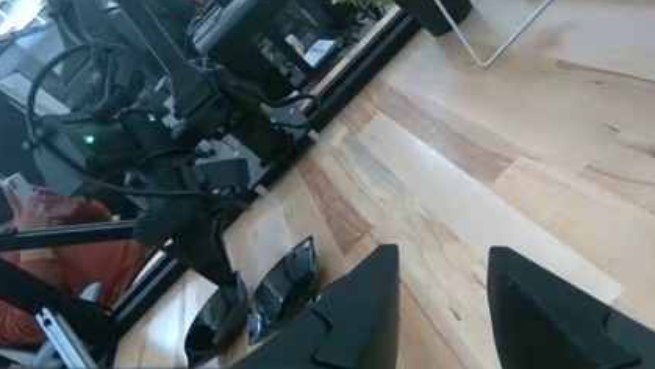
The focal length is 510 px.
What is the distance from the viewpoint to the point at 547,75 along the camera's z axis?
42.2 cm

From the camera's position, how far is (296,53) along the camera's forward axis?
3.38 meters

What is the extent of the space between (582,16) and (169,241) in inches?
18.26

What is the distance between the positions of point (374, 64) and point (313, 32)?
2801 millimetres

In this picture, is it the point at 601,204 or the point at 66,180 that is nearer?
the point at 601,204

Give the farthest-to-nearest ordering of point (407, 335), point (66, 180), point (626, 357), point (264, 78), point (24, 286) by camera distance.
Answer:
point (264, 78)
point (24, 286)
point (66, 180)
point (407, 335)
point (626, 357)

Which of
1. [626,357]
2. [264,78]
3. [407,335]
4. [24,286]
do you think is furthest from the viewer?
[264,78]

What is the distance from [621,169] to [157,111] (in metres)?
0.47

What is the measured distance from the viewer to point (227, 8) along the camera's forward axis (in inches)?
50.89

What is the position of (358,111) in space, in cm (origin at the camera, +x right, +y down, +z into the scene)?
(4.3, -9.7, 67.8)

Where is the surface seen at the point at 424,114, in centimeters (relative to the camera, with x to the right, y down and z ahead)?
(10.6, -7.6, 54.3)

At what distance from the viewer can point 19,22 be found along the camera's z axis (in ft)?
12.59

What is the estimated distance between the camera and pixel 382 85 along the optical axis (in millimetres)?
679

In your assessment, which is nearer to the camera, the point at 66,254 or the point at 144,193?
the point at 144,193

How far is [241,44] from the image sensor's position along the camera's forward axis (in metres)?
1.25

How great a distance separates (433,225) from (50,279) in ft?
1.91

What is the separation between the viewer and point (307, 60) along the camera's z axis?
3.38 metres

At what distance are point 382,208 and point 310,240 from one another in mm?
78

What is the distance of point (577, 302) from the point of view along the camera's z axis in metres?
0.07

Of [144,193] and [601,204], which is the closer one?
[601,204]

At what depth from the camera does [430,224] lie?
0.41m

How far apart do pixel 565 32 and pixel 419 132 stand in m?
0.17

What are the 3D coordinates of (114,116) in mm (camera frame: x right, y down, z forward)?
(-211, -69, 540)
